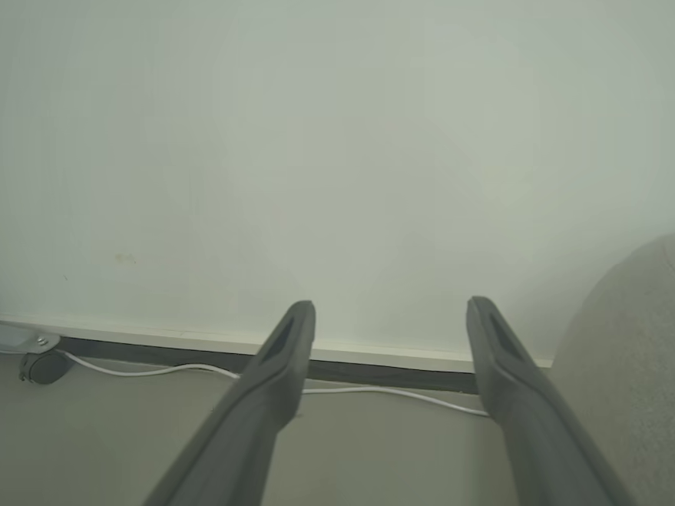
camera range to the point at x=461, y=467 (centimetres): 43.9
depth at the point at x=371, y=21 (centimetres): 34.6
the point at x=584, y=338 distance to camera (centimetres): 25.8
